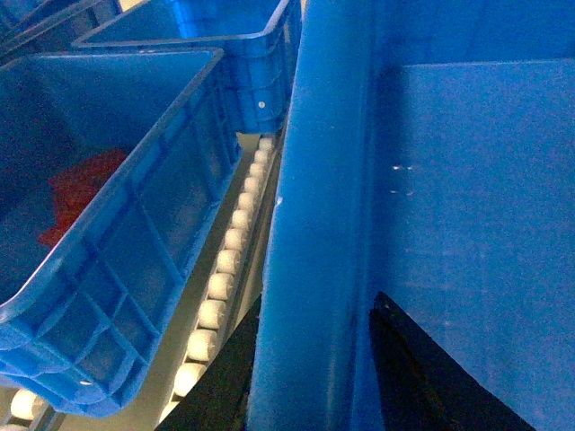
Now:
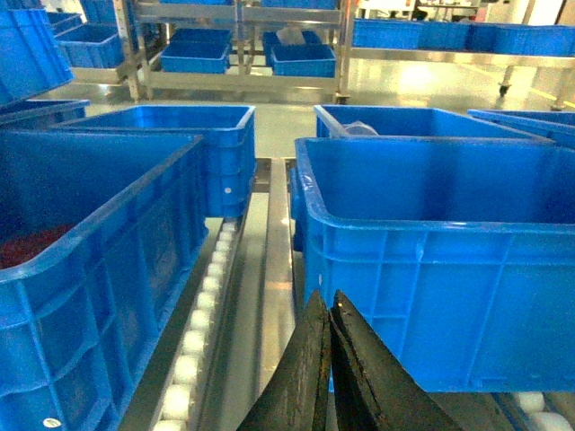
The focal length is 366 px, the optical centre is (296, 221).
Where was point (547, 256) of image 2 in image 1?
out of view
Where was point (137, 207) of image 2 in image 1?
[137, 181]
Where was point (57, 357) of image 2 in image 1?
[73, 347]
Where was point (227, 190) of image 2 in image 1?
[261, 105]
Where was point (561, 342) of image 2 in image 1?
out of view
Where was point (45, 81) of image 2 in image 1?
out of view
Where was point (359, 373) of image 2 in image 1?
on the gripper
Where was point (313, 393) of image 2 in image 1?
on the gripper
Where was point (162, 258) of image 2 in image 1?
[182, 209]
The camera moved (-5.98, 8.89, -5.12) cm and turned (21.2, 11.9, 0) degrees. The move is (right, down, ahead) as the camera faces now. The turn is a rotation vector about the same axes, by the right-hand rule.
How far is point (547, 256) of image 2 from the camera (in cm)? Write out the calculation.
Same point in image 1: out of view, so can't triangulate
Depth ≈ 26.6 cm
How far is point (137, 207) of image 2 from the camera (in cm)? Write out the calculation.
Same point in image 1: (137, 181)
Lens distortion: small
With the camera's turn undone = (137, 181) rotated by (-21.2, -11.9, 0) degrees = (28, 323)
Parallax in y = 323 - 207 = 116 px
Pixels from centre = 323 - 221 = 102 px
Depth = (focal length × move down - pixels from centre × move ahead) / parallax = (366 × 8.89 - 102 × (-5.12)) / 116 = (3253.74 - (-522.24)) / 116 = 3775.98 / 116 = 32.6 cm
